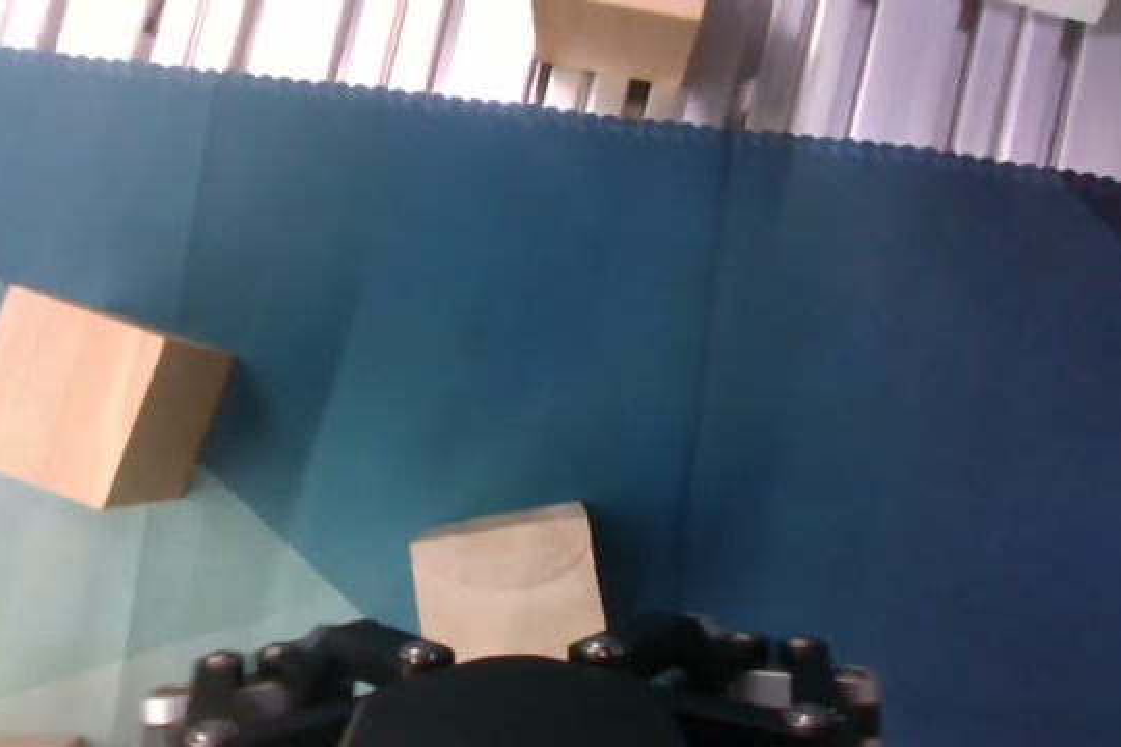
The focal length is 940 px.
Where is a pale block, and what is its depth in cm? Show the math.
Location: (630, 38)
Edges: (536, 42), (694, 42)
Span in the image = 694 − 536 = 158 px
True span ≈ 6.0 cm
Distance = focal length × true span ÷ span in the image = 940 × 6.0 ÷ 158 = 35.7 cm
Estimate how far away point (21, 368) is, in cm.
31.4
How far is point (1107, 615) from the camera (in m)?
0.346
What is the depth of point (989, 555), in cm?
35.0
